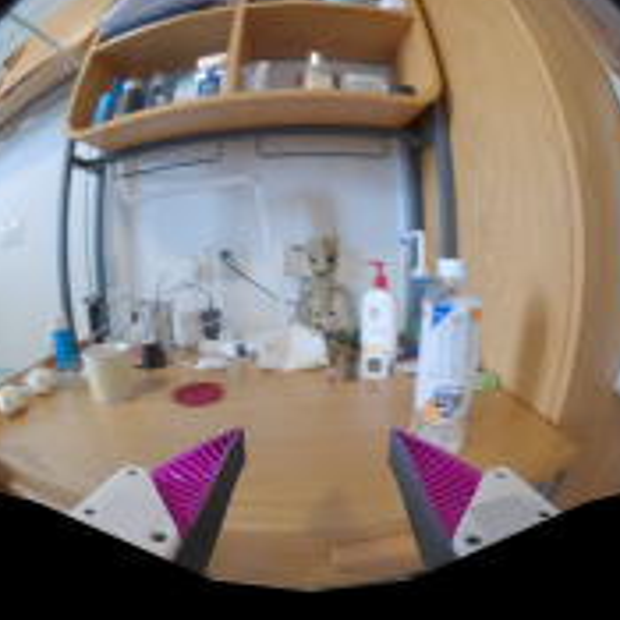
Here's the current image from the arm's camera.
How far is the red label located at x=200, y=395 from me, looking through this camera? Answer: 45.9 cm
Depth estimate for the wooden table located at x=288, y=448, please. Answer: 32.9 cm
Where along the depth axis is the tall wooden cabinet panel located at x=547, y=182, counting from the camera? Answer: 29.0 cm
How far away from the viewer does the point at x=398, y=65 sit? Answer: 56.9 cm
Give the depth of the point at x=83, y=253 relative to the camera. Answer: 72.5 cm
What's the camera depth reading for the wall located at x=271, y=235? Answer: 74.8 cm
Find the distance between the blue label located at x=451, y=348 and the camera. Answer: 25.2 cm
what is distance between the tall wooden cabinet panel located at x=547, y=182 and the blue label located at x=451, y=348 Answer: 28.2 cm
